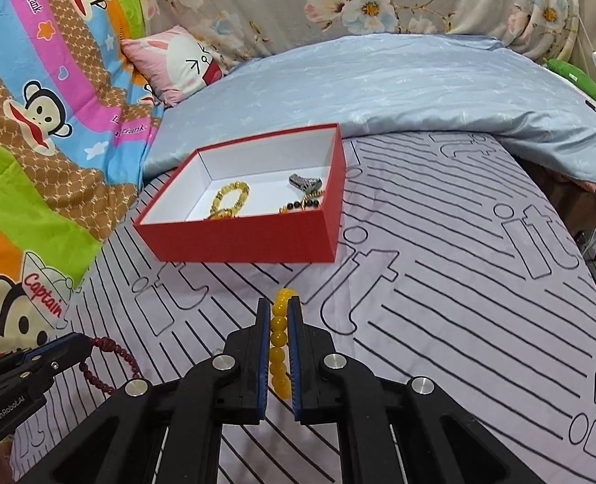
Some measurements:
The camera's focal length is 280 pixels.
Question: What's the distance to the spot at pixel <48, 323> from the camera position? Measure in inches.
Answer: 11.4 in from the camera.

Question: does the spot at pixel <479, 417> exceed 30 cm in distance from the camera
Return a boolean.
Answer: False

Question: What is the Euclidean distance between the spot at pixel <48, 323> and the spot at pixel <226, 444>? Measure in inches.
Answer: I get 13.7 in.

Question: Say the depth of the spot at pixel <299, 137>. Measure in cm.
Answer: The camera is 37.2 cm from the spot at pixel <299, 137>.

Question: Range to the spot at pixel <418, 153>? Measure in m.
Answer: Approximately 0.365 m.

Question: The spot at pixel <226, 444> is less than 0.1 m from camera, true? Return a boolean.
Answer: False

